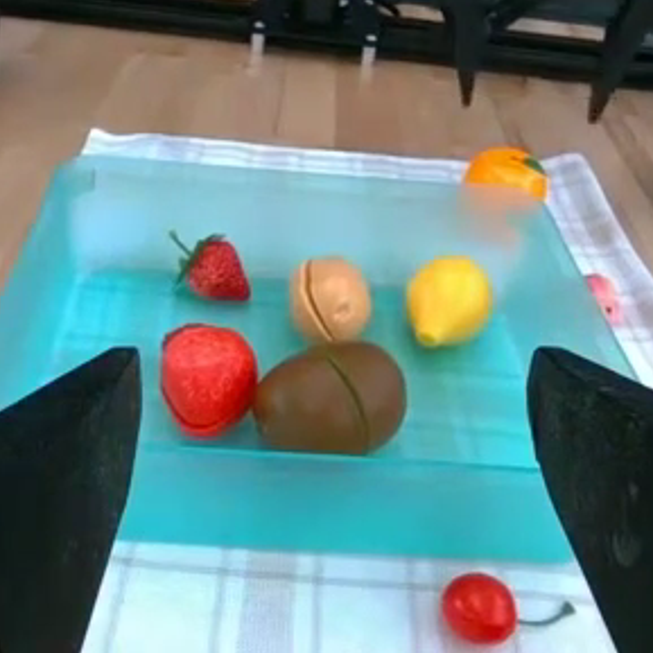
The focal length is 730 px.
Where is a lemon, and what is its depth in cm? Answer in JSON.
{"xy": [450, 292], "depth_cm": 36.6}
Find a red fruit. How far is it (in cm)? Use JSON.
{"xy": [211, 362], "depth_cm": 30.6}
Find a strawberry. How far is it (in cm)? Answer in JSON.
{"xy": [211, 265], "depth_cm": 38.6}
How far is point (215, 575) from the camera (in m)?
0.277
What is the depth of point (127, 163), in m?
0.388
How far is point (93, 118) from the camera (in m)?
0.568
